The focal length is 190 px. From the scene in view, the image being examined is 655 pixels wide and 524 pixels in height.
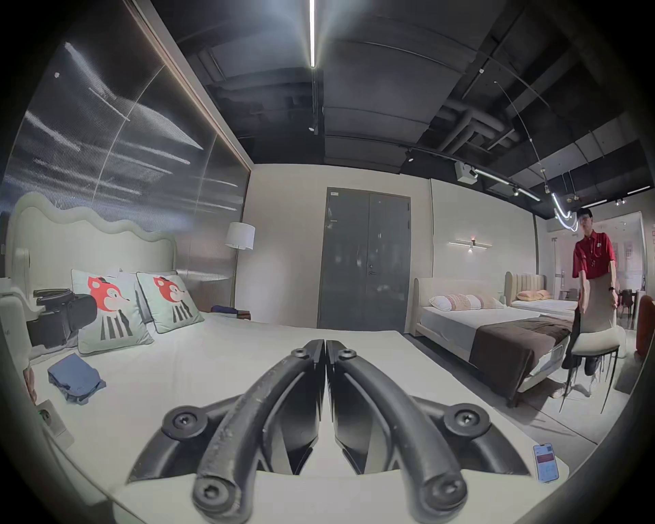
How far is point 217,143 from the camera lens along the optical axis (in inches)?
74.92

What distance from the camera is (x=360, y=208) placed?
3.032 metres

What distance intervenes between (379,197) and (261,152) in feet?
7.486

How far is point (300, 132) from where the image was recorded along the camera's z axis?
305.3cm

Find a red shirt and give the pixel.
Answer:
(595, 263)

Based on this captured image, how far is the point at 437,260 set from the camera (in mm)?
2967

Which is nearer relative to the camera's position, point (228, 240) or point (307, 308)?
point (228, 240)

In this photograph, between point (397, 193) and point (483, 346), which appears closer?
point (483, 346)

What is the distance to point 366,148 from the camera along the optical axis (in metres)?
2.548

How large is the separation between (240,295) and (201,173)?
1.929 meters

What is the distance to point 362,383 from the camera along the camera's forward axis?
6.7 centimetres

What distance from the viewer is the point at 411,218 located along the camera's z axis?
119.20 inches

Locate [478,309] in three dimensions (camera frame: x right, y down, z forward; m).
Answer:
(2.244, 0.706, 2.268)

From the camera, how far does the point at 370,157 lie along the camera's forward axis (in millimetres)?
2768

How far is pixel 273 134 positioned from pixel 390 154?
86.04 inches

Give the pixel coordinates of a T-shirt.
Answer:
[75, 378]

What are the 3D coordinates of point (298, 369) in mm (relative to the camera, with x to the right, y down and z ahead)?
(-13, 47, 77)

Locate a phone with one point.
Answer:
(547, 461)

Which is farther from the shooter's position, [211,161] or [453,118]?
[453,118]

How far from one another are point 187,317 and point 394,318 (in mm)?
2825
